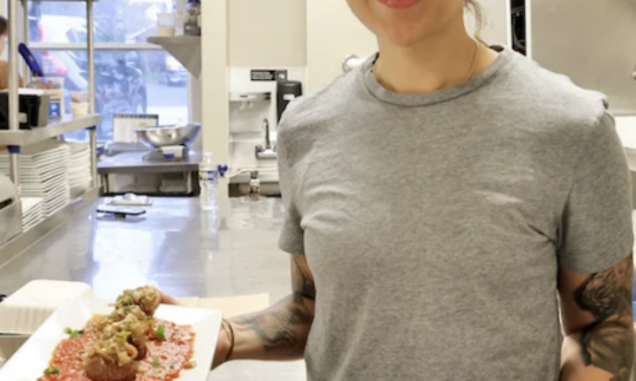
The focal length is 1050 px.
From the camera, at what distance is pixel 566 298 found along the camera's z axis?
138cm

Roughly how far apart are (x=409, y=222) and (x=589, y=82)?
5.35 ft

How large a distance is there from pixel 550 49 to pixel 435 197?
1.56 metres

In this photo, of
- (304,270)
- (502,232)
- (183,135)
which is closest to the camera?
(502,232)

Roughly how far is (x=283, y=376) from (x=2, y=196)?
55.8 inches

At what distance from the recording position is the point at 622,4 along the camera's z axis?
2.75m

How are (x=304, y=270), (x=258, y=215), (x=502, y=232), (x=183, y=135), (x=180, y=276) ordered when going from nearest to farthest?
(x=502, y=232) → (x=304, y=270) → (x=180, y=276) → (x=258, y=215) → (x=183, y=135)

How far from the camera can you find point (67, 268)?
9.50 feet

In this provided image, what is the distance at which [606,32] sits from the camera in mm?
2751

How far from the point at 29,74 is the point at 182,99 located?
3.75 meters

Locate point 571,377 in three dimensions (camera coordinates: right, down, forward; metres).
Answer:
(0.34, 0.25, 1.36)

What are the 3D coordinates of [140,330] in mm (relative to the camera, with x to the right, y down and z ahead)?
(-263, 210, 1606)

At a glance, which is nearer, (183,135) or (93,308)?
(93,308)

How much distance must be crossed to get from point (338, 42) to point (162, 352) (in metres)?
5.64

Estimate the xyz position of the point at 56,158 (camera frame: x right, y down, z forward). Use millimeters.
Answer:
(-893, -107, 3745)

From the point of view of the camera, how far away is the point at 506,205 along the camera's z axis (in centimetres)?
127

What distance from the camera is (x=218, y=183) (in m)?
4.70

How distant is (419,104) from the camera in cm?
133

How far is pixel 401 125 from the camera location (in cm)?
134

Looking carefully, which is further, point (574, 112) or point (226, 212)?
point (226, 212)

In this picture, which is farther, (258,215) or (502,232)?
(258,215)

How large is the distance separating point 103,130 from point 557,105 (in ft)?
25.1

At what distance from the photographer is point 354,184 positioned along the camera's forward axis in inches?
52.7
